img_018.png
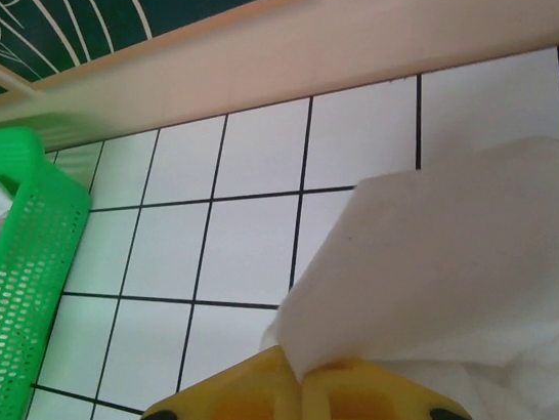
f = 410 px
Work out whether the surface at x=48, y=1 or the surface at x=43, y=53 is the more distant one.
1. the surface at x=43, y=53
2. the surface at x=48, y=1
1
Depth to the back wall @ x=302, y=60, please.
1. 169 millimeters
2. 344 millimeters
2
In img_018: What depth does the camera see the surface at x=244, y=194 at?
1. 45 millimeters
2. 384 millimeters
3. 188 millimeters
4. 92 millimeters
2
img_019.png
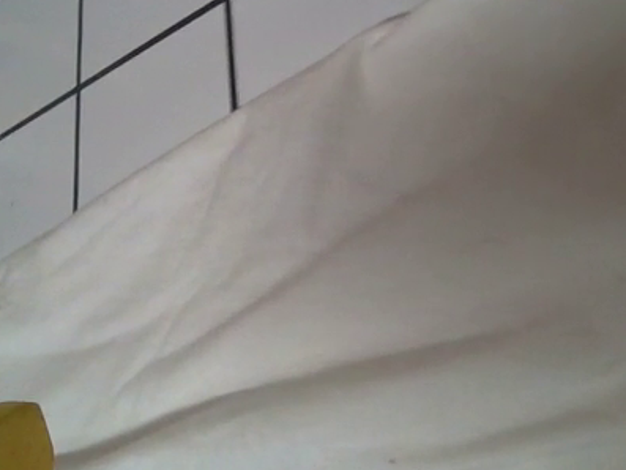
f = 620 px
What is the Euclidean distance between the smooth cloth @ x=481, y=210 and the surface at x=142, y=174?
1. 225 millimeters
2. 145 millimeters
2
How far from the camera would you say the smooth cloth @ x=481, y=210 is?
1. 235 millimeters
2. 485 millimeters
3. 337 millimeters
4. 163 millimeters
4
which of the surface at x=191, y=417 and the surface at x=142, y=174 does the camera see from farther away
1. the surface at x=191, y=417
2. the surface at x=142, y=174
2
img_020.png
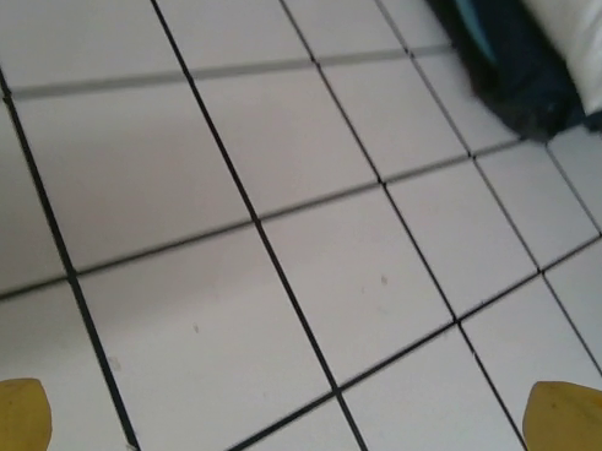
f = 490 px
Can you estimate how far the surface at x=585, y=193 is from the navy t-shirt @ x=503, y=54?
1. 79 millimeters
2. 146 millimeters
2
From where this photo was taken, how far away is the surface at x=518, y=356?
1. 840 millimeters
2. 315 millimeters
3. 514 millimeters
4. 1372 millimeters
2
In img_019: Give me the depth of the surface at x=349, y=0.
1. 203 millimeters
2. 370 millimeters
1
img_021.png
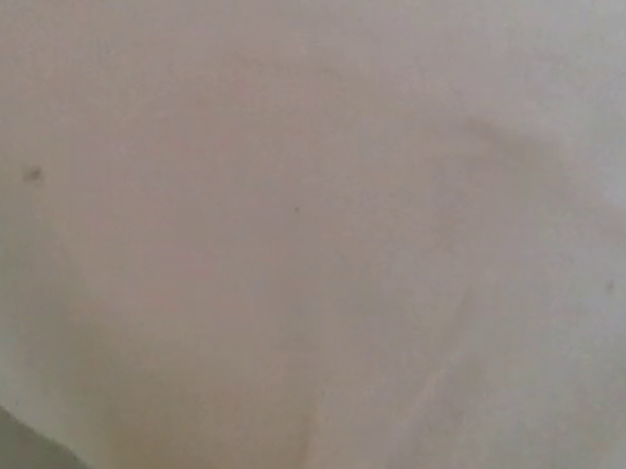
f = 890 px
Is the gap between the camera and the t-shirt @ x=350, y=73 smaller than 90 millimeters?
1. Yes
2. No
2
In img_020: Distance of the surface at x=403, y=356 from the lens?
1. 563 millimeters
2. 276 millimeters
2
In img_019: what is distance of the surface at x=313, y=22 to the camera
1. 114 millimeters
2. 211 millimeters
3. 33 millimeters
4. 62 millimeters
2
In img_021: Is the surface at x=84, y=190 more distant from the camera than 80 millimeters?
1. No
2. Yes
2
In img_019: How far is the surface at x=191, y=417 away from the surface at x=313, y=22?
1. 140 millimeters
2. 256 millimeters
1
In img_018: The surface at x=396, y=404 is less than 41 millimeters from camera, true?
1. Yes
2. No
2
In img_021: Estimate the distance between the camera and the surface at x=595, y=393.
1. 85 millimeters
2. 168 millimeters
2
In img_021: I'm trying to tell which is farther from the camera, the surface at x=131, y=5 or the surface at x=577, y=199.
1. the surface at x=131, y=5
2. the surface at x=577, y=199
2
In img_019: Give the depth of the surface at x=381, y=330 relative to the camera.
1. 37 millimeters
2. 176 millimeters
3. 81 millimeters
2
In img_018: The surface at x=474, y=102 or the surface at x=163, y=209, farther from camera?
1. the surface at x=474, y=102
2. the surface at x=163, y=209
2
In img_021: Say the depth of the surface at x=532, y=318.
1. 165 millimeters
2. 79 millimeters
1
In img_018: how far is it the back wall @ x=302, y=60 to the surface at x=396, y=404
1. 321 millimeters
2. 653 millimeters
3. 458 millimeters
1
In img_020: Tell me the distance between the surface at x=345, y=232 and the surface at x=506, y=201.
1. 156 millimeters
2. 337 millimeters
1
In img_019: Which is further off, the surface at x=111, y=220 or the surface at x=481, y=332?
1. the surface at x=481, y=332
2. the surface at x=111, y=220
2
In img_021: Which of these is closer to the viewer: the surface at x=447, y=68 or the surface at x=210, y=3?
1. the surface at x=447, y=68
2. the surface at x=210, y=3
2
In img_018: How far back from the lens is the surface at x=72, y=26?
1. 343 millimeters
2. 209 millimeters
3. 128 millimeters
1
